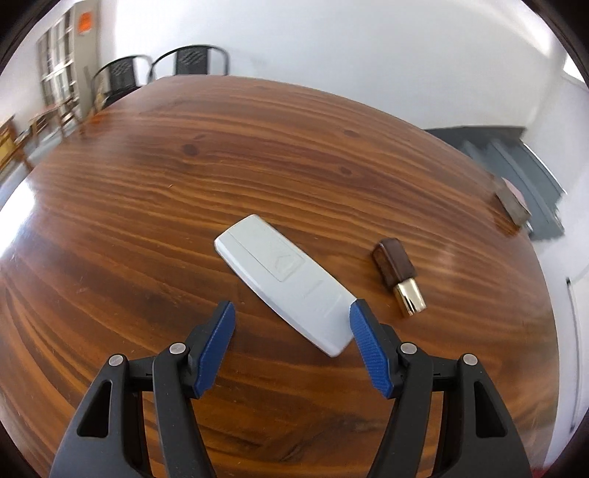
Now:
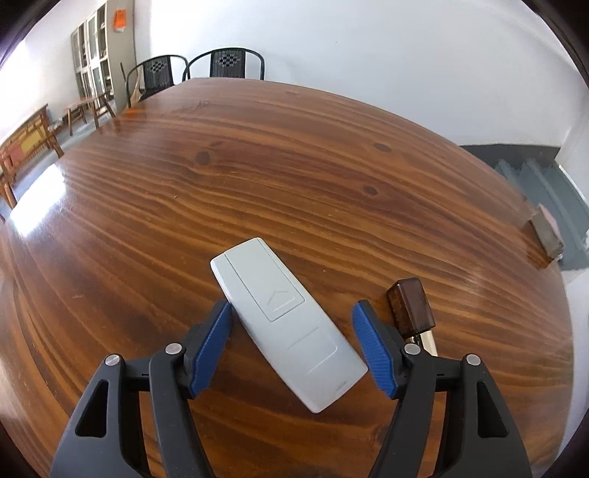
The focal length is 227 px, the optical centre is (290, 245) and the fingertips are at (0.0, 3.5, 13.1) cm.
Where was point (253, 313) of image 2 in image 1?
[262, 277]
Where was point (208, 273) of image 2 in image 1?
[215, 249]
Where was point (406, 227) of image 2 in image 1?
[380, 201]
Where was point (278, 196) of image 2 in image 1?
[266, 179]
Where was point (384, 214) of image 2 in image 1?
[360, 190]
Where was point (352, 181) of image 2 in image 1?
[328, 163]
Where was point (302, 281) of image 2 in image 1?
[299, 247]
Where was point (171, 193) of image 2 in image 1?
[166, 183]
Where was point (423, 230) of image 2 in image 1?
[396, 202]
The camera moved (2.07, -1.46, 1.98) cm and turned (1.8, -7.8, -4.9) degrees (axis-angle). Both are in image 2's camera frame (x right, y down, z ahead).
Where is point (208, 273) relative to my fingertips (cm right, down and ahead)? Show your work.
In image 1: (215, 249)
Lens distortion: small
With the camera's turn undone = (215, 249) rotated by (-1.8, 7.8, 4.9) degrees = (248, 251)
Disparity in x = 248 − 208 = 40 px
Pixels from centre = 248 − 290 = -42 px
Depth = (focal length × move right − pixels from centre × move ahead) / disparity = (227 × 2.07 − (-42) × 1.98) / 40 = (469.89 − (-83.16)) / 40 = 553.05 / 40 = 13.8 cm
Right of the camera ≈ -5.2 cm
Down from the camera ≈ 1.8 cm
From the fingertips = (right, down, depth) − fingertips = (-5.2, 1.8, 13.8) − (0.0, 3.5, 13.1) = (-5.2, -1.7, 0.7) cm
Between the fingers? no
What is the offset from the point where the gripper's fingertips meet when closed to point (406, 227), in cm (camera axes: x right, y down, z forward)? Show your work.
In image 1: (380, 201)
Lens distortion: too large to triangulate
Estimated depth ≈ 18.4 cm
Right of the camera ≈ 10.4 cm
Down from the camera ≈ -1.6 cm
From the fingertips = (right, down, depth) − fingertips = (10.4, -1.6, 18.4) − (0.0, 3.5, 13.1) = (10.4, -5.1, 5.3) cm
Between the fingers? no
